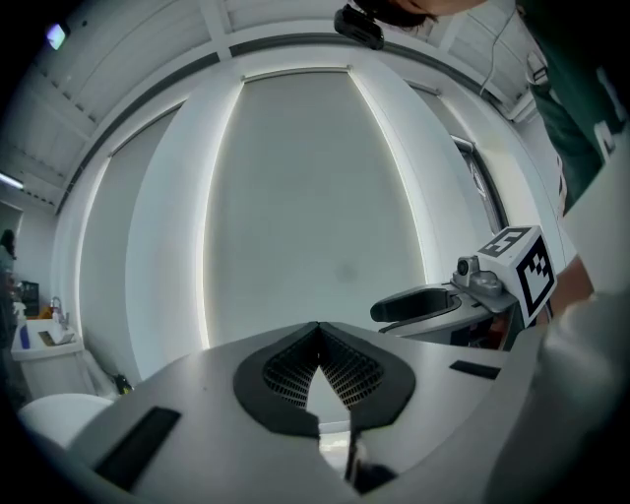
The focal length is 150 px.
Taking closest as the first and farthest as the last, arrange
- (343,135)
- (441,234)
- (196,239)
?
(441,234) → (196,239) → (343,135)

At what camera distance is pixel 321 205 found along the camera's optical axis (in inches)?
18.22

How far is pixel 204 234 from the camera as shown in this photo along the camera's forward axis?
1.477 feet

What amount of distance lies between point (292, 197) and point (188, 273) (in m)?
0.42

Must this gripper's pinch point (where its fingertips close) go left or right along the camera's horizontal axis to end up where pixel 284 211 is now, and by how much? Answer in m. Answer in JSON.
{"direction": "left", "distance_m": 0.108}

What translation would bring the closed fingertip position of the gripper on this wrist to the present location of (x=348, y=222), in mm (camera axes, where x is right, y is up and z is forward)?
(95, 145, 344)

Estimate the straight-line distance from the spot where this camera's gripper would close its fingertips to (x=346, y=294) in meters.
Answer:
0.33

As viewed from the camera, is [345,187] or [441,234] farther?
[345,187]

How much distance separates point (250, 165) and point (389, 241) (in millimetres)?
564

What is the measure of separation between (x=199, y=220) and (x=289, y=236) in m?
0.34

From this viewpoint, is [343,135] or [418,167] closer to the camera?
[418,167]

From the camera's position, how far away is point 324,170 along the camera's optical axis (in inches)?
18.97

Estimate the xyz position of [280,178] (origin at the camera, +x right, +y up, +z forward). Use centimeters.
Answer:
(-12.5, 25.6, 47.7)

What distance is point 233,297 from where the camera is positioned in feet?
1.38

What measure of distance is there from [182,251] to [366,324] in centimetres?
60.7

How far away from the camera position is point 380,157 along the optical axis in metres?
0.49

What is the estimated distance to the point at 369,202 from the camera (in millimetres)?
465

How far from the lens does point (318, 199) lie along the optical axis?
0.47 metres

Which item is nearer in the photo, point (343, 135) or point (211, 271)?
point (211, 271)

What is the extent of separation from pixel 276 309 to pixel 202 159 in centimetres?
61.2

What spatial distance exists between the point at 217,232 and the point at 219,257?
0.09 m

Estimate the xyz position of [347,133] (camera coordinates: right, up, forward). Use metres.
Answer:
(0.131, 0.492, 0.511)

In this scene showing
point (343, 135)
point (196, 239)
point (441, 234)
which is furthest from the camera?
point (343, 135)

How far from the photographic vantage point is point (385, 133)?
0.51 m

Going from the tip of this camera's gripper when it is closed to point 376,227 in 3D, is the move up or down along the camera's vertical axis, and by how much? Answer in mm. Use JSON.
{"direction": "up", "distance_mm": 131}

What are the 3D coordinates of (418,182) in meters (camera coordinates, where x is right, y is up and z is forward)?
(0.348, 0.236, 0.418)

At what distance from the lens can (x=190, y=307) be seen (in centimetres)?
36.7
